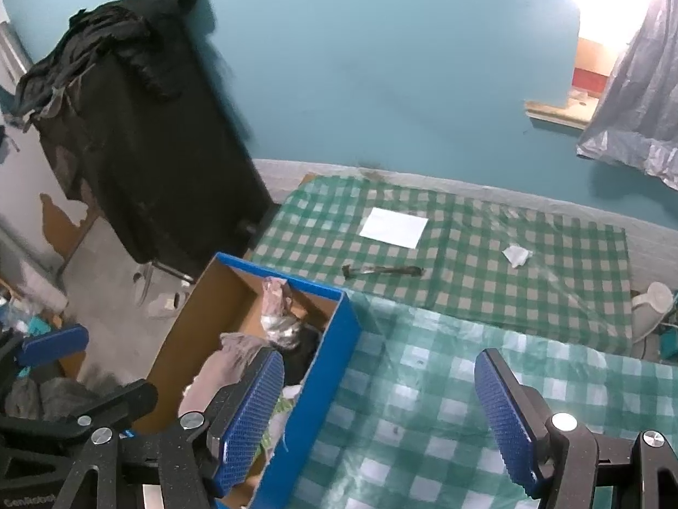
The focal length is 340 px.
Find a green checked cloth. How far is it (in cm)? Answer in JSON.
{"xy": [570, 293], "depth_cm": 81.6}
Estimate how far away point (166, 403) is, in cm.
40.4
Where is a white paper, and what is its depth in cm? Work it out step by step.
Location: (389, 227)
Edges: (365, 221), (421, 234)
Size in pixels = sqrt((421 - 365)^2 + (234 - 221)^2) = 57 px
Physical size: about 18.5 cm
Depth = focal length * physical size / size in pixels = 340 * 18.5 / 57 = 110.4 cm
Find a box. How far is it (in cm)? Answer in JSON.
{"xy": [225, 296], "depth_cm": 50.5}
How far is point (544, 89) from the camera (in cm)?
65.4
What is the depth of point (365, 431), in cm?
40.8
